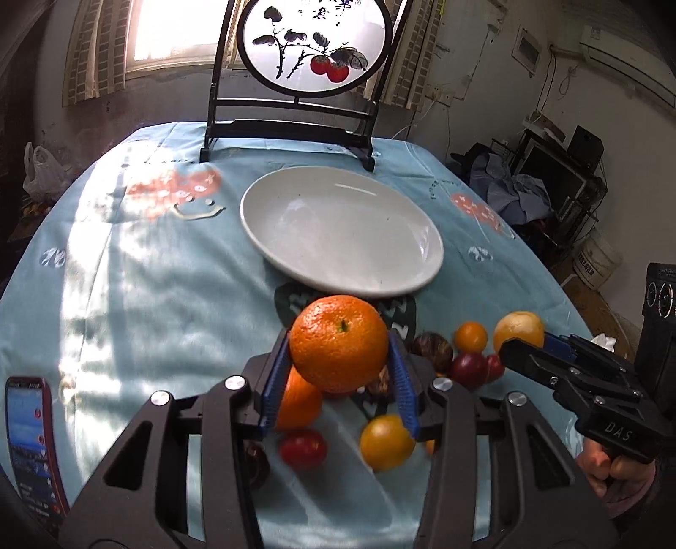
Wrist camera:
How much deeper does point (399, 118) sit in the image than point (334, 353), in mm? No need to be exact. Number only.
997
Which is at less depth: point (230, 117) or point (302, 179)?
point (302, 179)
Which has the larger distance to the camera, point (475, 164) or point (521, 384)?
point (475, 164)
Estimate the camera's range to point (350, 243). Use mm. No need to be exact. Number only.
318
How long would a straight line from point (302, 179) to point (475, 164) be, in mm? No need to be exact. Number only.
1083
